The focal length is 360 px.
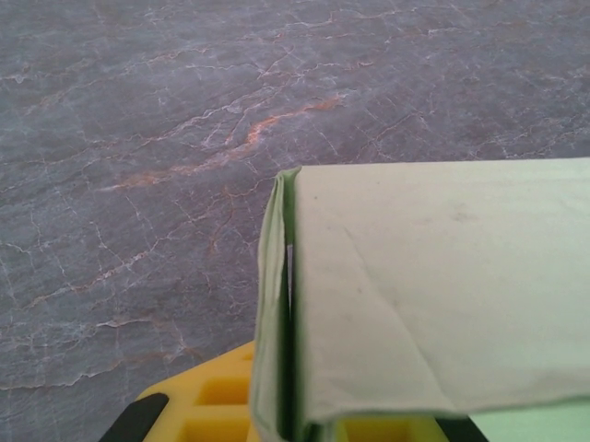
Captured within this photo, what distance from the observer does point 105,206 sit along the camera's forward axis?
200mm

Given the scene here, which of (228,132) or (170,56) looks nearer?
(228,132)

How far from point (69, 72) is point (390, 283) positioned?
0.276 metres

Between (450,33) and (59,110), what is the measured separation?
33.7cm

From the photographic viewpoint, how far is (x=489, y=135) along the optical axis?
0.886ft

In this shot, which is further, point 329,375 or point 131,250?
point 131,250

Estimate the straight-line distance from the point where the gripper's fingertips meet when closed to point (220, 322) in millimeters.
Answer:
89

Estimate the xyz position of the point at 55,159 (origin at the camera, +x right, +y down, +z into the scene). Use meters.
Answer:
(-0.139, -0.037, 0.212)

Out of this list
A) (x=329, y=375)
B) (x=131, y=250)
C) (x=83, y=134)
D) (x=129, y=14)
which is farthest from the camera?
(x=129, y=14)

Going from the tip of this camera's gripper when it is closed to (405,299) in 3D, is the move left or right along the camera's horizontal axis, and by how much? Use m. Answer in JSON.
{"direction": "right", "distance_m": 0.022}

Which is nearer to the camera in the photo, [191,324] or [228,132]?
[191,324]

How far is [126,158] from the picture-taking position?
8.61 inches

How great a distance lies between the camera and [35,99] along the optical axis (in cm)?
23.5

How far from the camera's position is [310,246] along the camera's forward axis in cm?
8.2

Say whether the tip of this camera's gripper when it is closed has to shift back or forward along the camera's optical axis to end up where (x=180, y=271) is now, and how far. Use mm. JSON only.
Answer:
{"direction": "forward", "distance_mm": 92}

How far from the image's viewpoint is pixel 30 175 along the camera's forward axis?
0.205m

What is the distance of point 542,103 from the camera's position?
11.79 inches

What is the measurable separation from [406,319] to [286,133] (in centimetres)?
19.4

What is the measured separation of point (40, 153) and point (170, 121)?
0.078m

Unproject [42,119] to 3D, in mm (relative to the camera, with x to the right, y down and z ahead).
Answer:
(-157, -65, 227)

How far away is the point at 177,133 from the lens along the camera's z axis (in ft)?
0.768

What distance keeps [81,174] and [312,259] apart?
0.184m

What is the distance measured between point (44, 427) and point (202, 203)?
12.3cm

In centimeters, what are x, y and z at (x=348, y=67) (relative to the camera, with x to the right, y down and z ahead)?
(4.7, -12.5, 29.3)

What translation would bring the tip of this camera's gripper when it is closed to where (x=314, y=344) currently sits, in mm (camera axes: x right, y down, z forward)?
(3, -12, -27)

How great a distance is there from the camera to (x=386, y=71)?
29.7 cm

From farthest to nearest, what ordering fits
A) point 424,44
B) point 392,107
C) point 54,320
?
point 424,44, point 392,107, point 54,320
